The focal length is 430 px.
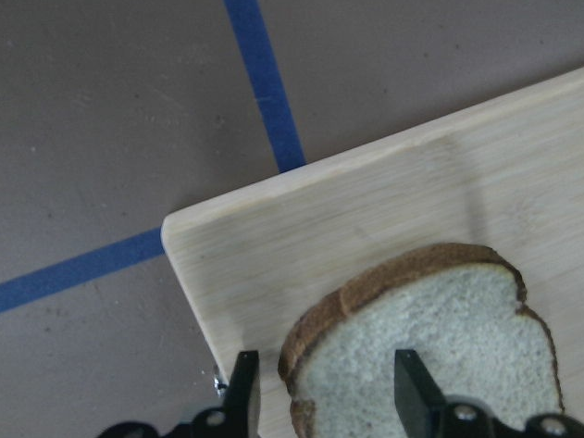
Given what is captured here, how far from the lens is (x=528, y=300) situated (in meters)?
0.172

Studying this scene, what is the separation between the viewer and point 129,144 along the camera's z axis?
0.138 metres

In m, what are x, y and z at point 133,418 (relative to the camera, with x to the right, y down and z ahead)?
(-0.063, 0.079, 0.170)

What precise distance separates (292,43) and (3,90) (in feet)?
0.287

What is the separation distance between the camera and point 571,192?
158 millimetres

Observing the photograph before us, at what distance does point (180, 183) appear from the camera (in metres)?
0.144

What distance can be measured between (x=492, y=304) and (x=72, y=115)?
154mm

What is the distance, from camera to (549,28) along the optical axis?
15.1 centimetres

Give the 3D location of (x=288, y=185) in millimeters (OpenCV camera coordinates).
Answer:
(-1, -11, 139)

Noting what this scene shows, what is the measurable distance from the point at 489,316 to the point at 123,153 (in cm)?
13.8

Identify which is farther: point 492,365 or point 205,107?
point 492,365

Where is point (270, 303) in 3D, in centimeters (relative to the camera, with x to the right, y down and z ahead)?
(-0.7, 2.9, 14.9)

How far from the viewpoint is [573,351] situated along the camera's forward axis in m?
0.186

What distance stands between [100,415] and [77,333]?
0.037 meters

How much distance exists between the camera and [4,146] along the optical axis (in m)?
0.131

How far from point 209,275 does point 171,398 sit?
0.064m

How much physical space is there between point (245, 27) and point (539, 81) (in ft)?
0.354

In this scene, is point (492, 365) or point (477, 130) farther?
point (492, 365)

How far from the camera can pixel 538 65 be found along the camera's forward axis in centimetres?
15.5

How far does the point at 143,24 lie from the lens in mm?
128
